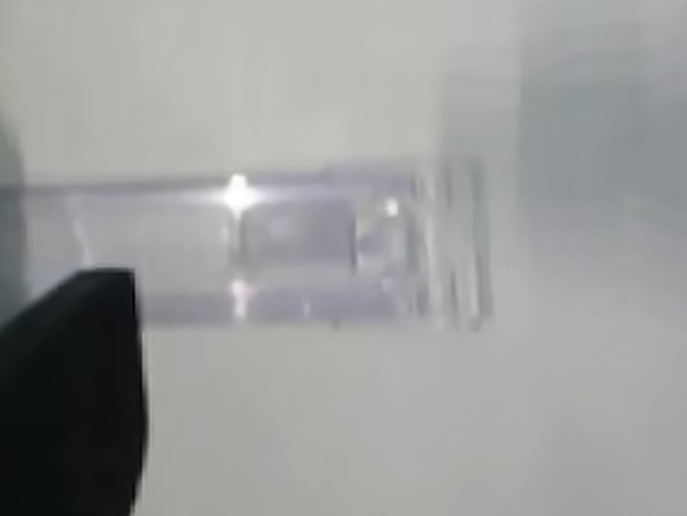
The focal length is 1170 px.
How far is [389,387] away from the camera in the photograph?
0.967 feet

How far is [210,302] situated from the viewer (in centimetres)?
29.6

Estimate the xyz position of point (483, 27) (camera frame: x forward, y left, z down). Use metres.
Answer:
(0.270, -0.032, -0.054)

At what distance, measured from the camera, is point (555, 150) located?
10.80 inches

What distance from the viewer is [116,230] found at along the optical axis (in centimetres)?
29.6

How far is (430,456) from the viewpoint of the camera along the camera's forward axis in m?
0.297

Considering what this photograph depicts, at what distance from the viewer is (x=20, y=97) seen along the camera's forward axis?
0.291 m

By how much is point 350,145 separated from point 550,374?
7.4 centimetres

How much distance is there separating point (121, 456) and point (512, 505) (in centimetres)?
19.1

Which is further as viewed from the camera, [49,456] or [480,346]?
[480,346]

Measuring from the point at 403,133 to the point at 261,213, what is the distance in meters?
0.040

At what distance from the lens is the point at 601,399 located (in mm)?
287

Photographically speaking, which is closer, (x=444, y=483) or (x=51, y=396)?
(x=51, y=396)

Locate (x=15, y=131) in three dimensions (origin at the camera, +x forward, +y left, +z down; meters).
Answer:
(0.294, 0.079, -0.031)

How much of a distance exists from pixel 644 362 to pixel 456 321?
46 millimetres

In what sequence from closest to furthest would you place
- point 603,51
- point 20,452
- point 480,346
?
1. point 20,452
2. point 603,51
3. point 480,346

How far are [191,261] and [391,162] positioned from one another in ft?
0.181

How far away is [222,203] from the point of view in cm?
29.0

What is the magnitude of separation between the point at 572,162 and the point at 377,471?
0.090 metres

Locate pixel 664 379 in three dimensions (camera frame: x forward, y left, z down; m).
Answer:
(0.284, -0.077, 0.029)

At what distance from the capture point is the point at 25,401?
0.097m

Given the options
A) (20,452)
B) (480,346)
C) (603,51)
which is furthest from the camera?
(480,346)
